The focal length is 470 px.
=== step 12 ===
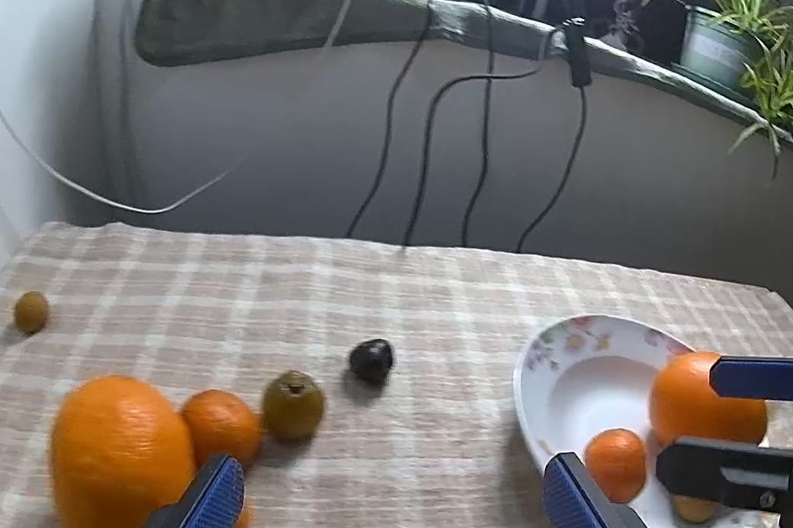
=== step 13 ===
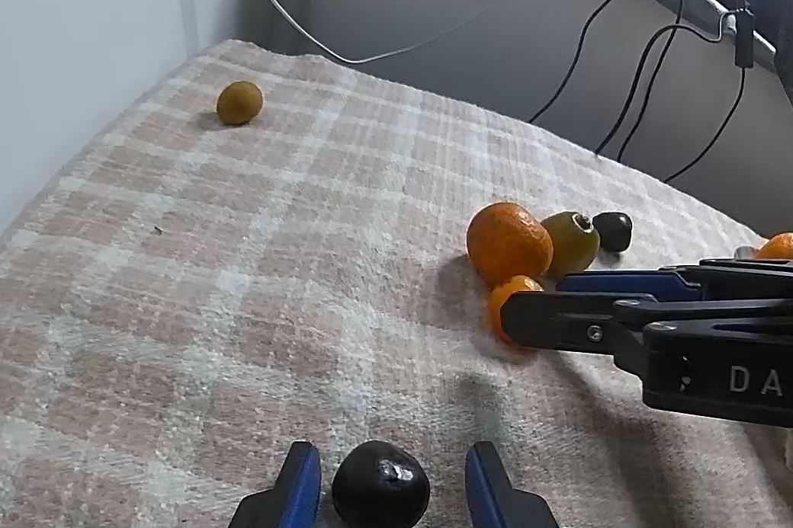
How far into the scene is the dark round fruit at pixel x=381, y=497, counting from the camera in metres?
roughly 0.110 m
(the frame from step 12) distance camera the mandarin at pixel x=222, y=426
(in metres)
roughly 0.188 m
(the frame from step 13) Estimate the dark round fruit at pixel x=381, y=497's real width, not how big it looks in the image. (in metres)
roughly 0.025 m
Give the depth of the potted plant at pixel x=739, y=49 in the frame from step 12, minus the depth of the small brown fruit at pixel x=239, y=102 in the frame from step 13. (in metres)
0.174 m
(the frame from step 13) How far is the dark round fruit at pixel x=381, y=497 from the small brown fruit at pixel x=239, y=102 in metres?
roughly 0.218 m
